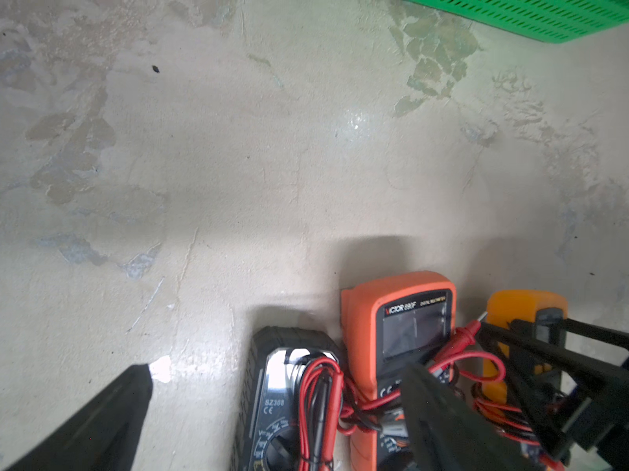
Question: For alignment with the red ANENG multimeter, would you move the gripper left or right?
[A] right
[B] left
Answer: [A]

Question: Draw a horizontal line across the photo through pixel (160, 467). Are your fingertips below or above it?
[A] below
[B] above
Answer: [B]

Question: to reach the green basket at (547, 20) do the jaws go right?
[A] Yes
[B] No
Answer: [A]

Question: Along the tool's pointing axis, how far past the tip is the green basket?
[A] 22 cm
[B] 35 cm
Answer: [A]

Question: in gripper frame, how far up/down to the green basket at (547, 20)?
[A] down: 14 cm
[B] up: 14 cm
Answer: [B]

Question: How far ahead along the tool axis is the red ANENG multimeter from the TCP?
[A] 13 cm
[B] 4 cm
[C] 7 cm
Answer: [C]

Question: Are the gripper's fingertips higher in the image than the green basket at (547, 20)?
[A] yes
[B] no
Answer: [B]

